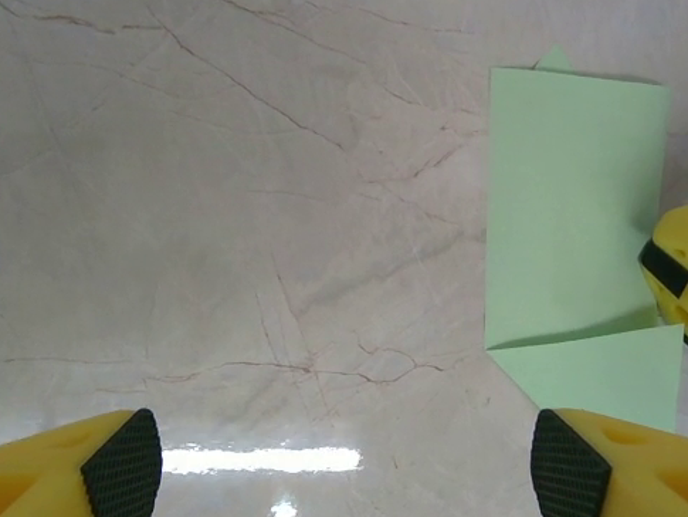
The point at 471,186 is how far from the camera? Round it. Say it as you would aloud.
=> nineteen centimetres
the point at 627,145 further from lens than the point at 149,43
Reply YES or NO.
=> YES
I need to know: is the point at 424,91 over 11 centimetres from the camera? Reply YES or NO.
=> YES
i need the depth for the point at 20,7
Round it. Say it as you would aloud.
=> twelve centimetres
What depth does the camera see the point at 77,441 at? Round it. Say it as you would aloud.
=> eight centimetres
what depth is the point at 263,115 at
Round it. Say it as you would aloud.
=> fifteen centimetres
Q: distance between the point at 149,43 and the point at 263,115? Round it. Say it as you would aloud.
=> three centimetres
